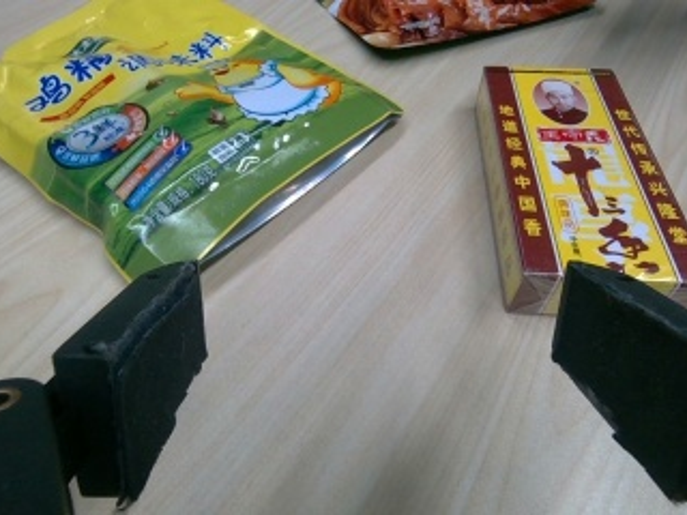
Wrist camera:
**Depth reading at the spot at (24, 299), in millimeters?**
169 millimetres

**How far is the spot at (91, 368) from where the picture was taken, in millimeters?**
61 millimetres

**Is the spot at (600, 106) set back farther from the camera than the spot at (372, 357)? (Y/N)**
Y

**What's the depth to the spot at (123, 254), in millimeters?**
168 millimetres

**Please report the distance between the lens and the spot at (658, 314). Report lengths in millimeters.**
71 millimetres

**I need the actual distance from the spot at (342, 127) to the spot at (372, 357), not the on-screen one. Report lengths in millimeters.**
100 millimetres

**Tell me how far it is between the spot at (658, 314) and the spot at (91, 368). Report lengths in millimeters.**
82 millimetres

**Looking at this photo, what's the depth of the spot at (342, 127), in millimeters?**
199 millimetres

